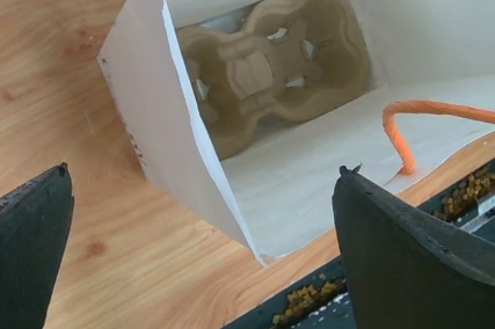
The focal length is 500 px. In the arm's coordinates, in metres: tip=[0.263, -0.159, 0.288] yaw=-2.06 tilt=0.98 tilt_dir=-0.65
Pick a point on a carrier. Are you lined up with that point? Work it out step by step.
Carrier: at (275, 64)
Going straight down, the gripper lands at: (123, 158)
Offset right in the picture ≈ 0.133 m
Offset up in the picture ≈ 0.086 m
Picture right, in the arm's axes = (cos(yaw), sin(yaw)) = (cos(-2.06), sin(-2.06)) = (-0.470, -0.883)
Picture up, in the arm's axes = (-sin(yaw), cos(yaw)) = (0.883, -0.470)
Move = offset right · picture right + offset up · picture up = 0.133 · (-0.470, -0.883) + 0.086 · (0.883, -0.470) = (0.013, -0.158) m
New position = tip + move = (0.263, -0.159) + (0.013, -0.158) = (0.276, -0.317) m
Length of the move = √(0.013² + (-0.158)²) = 0.159 m
Lined up (within 0.02 m)? 0.159 ≥ 0.02, so no
